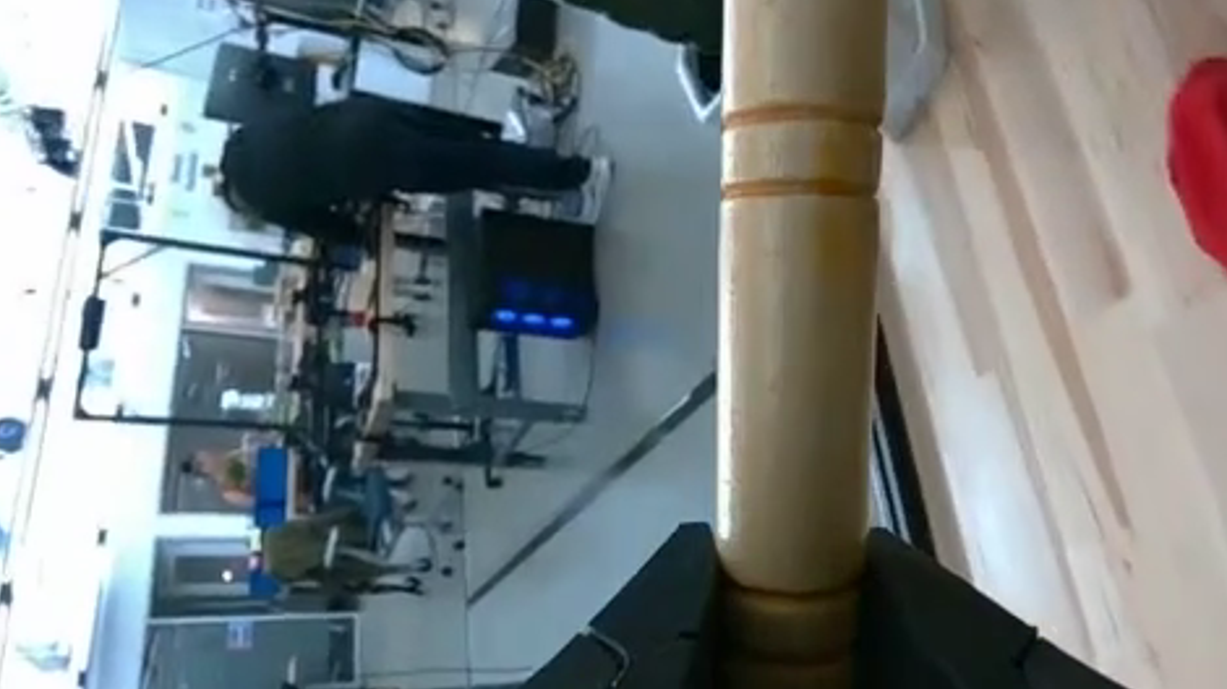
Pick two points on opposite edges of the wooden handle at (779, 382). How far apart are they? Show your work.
Physical span: about 1.5 cm
Endpoints: (719, 381), (870, 384)
Apparent span = sqrt((870 - 719)^2 + (384 - 381)^2) = 151 px
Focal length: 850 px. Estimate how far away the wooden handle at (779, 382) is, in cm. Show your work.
Distance from the camera = focal length * physical span / apparent span = 850 * 1.5 / 151 = 8.4 cm
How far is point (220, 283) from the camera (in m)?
3.924
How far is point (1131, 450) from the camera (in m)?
0.427
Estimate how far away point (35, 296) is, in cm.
357.5
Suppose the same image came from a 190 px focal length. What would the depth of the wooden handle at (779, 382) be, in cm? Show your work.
Distance from the camera = focal length * physical span / apparent span = 190 * 1.5 / 151 = 1.9 cm
